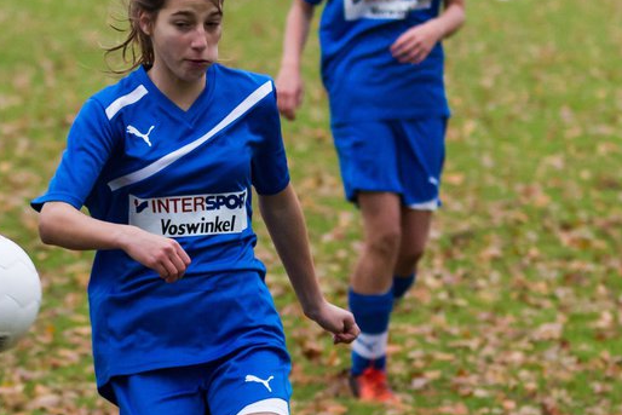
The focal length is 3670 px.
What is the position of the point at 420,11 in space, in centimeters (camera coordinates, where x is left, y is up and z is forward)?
(-46, 82, 1536)

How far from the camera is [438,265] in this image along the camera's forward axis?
2101 cm

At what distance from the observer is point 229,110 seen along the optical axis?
911 centimetres

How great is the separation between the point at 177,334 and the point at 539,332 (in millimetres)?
9618

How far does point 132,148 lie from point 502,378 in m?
8.20

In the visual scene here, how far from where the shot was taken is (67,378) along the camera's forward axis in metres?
17.4

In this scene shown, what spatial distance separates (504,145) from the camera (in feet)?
85.0

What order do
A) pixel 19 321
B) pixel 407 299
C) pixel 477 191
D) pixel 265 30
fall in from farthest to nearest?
pixel 265 30
pixel 477 191
pixel 407 299
pixel 19 321

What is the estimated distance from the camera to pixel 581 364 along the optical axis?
17.3 meters

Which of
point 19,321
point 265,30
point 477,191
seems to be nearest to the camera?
point 19,321

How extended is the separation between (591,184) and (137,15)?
49.6ft

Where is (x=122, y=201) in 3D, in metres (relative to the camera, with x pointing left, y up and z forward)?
(0.47, 0.02, 9.12)

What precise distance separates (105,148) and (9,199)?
1458 centimetres

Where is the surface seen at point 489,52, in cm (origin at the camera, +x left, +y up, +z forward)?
(-153, 132, 3154)

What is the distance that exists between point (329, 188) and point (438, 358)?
656cm

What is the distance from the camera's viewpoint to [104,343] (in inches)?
356

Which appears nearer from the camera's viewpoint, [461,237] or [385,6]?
[385,6]

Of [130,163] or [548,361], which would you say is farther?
[548,361]

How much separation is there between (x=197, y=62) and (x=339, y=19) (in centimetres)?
673

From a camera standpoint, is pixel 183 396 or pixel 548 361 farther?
pixel 548 361

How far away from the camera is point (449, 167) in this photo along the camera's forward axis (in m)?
24.9

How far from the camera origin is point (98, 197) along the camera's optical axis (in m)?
9.14

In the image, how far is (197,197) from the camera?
9.02 meters
